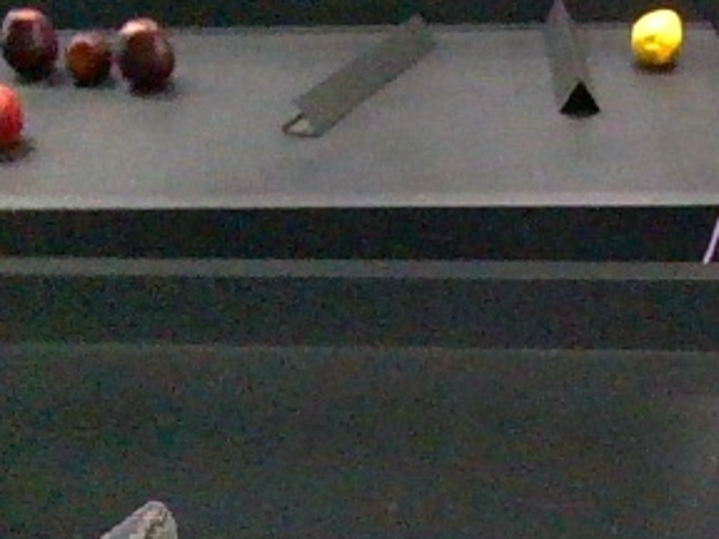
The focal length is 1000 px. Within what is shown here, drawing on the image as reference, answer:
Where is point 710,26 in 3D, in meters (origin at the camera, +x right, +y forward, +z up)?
(0.530, 1.465, 0.370)

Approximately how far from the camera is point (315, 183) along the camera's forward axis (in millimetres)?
1106

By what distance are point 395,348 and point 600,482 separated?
0.232 meters

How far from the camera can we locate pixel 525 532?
64.6cm

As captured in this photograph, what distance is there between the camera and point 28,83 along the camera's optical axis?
1466mm

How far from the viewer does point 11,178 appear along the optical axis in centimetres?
119.1

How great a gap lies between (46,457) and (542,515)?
1.216ft

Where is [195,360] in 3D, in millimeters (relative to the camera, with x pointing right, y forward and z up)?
(-134, 860, -77)

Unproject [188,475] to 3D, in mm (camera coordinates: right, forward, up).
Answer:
(-121, 733, -149)

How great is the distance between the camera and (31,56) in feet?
4.843

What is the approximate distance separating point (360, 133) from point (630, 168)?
334 millimetres

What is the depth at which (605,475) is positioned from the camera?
68.6 centimetres

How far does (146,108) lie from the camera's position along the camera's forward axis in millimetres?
1353

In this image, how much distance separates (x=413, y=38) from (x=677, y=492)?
0.941 meters

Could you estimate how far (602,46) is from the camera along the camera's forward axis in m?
1.433

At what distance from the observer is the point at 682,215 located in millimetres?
862
